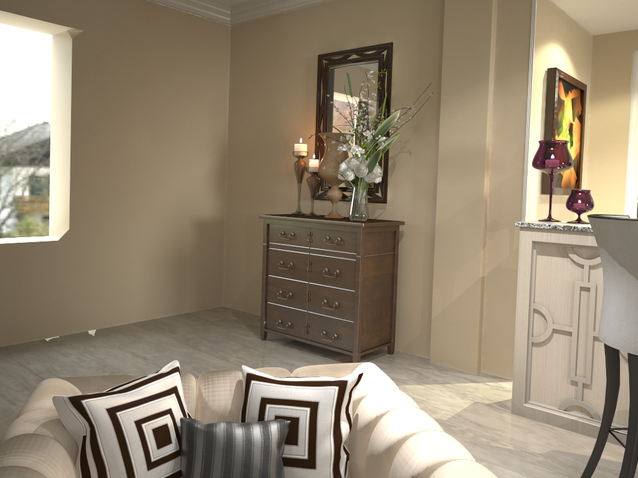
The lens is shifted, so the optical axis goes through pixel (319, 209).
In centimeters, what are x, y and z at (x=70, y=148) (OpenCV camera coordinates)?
(-157, -39, 349)

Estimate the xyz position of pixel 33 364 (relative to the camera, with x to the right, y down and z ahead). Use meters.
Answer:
(-1.52, 0.83, 2.95)

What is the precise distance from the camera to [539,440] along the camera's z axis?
88.2 inches

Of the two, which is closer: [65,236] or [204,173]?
[65,236]

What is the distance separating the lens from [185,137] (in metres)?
4.14

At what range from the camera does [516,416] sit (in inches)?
97.2

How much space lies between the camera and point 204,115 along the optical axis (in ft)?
14.0

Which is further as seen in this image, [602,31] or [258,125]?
[258,125]

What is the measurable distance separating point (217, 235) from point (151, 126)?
1016 mm

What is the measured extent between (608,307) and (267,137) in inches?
112

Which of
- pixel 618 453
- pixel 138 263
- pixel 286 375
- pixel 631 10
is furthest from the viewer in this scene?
pixel 138 263

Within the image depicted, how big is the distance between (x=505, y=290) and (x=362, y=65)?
1663mm

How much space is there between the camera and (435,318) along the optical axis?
318 cm

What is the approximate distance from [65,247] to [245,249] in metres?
1.32

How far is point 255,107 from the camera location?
4233 millimetres

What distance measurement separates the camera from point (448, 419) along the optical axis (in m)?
2.41

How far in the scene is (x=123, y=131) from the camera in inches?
148

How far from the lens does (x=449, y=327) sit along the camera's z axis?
10.2 ft

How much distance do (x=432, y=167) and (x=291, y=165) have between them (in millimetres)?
1136

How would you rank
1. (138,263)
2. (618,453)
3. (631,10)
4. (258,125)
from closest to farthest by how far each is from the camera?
1. (618,453)
2. (631,10)
3. (138,263)
4. (258,125)

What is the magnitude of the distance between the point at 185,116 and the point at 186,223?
80 cm

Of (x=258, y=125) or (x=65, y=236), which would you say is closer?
(x=65, y=236)

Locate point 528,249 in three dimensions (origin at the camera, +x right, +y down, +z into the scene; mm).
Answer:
(927, 180, 2447)
